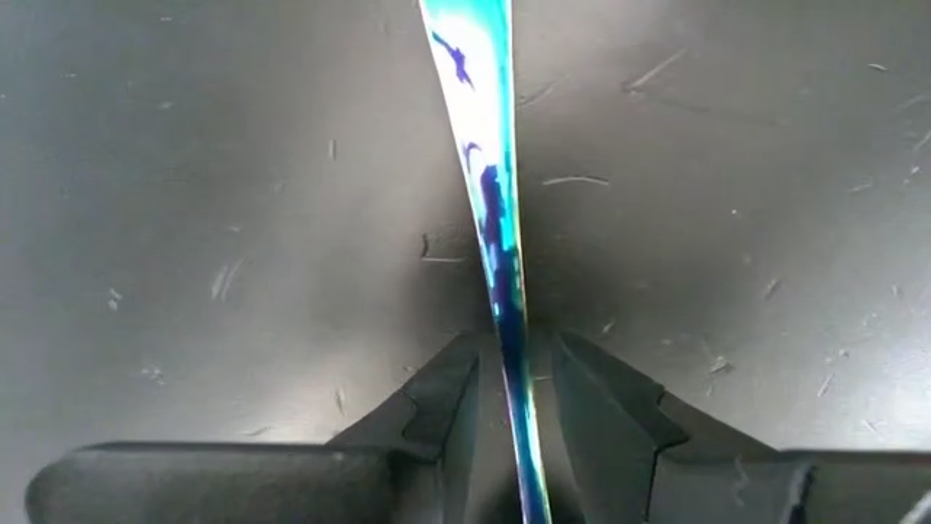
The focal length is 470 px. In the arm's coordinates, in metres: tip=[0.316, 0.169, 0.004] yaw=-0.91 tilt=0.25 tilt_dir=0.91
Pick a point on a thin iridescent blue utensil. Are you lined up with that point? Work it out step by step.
Thin iridescent blue utensil: pixel (492, 219)
Going straight down, the gripper lands at: (512, 341)
Gap right in the picture ≈ -0.004 m
Gap up in the picture ≈ 0.030 m
Picture right, in the arm's axes = (cos(yaw), sin(yaw)) = (cos(-0.91), sin(-0.91)) = (0.614, -0.790)
Picture up, in the arm's axes = (-sin(yaw), cos(yaw)) = (0.790, 0.614)
Move = gap right × picture right + gap up × picture up = -0.004 × (0.614, -0.790) + 0.030 × (0.790, 0.614) = (0.021, 0.022) m
Target = tip + move = (0.316, 0.169) + (0.021, 0.022) = (0.337, 0.191) m
Distance to move = √(0.021² + 0.022²) = 0.030 m
Lined up (within 0.02 m)? 0.030 ≥ 0.02, so no
